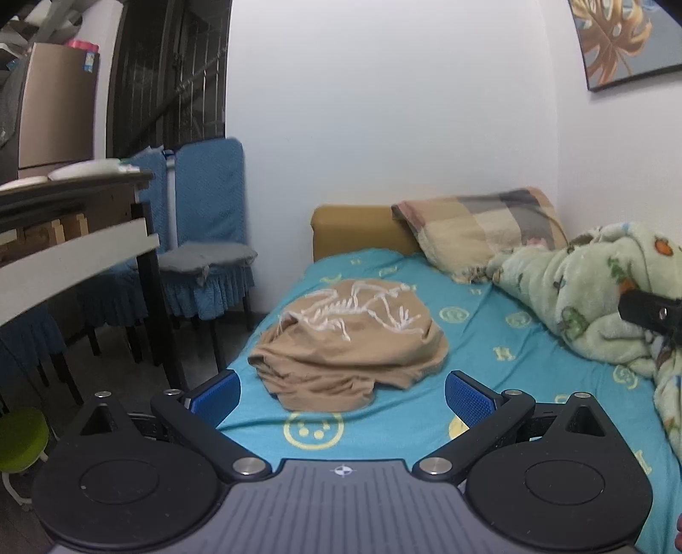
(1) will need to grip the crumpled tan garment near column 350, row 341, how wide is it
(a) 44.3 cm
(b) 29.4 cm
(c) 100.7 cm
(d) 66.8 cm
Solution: b
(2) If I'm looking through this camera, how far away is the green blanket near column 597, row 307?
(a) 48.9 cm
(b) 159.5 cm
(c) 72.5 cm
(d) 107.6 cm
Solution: a
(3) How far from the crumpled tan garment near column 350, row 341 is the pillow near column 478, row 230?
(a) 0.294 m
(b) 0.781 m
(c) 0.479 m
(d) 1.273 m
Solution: b
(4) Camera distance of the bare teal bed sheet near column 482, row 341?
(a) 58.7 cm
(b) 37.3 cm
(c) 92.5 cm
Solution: a
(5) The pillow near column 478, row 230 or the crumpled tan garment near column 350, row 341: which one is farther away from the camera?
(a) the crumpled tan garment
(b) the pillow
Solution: b
